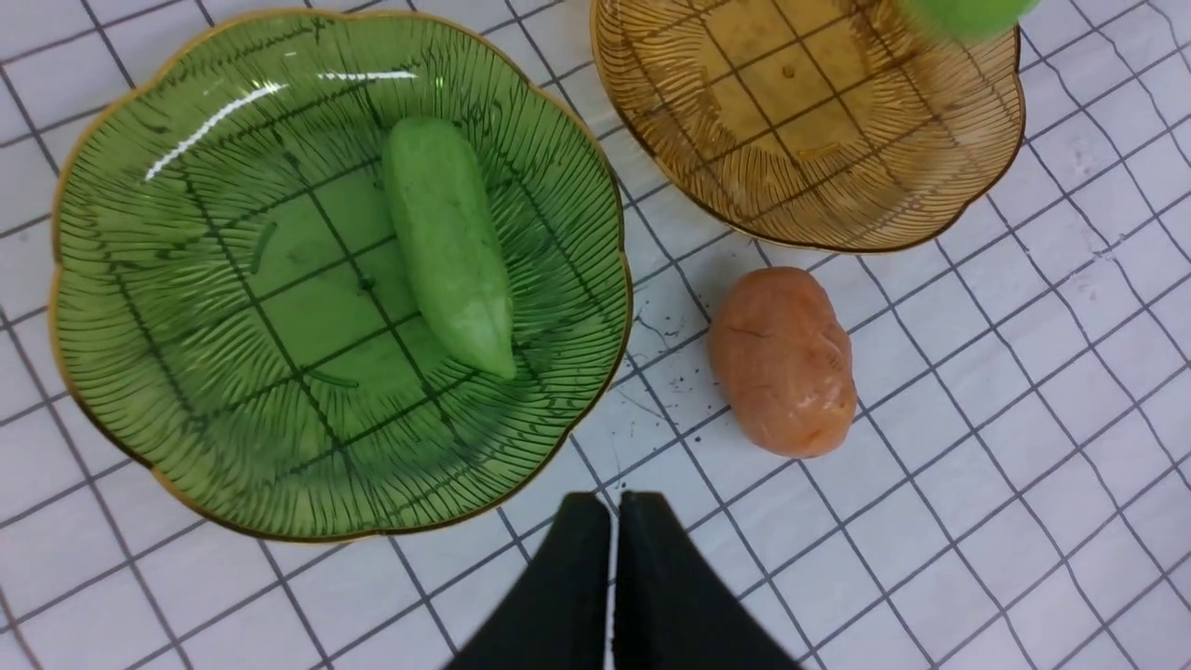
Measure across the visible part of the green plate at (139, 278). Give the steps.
Physical size: about 24.5 cm
Opposite edges: (54, 275), (629, 275)
Size in the image = 629 - 54 = 575 px
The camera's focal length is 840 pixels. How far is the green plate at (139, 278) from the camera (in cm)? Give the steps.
Depth = focal length * physical size / size in the image = 840 * 24.5 / 575 = 35.8 cm
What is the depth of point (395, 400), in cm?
39.6
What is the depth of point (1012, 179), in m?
0.500
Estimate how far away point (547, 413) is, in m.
0.391
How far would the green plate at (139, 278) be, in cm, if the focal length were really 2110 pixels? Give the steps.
Depth = focal length * physical size / size in the image = 2110 * 24.5 / 575 = 89.9 cm
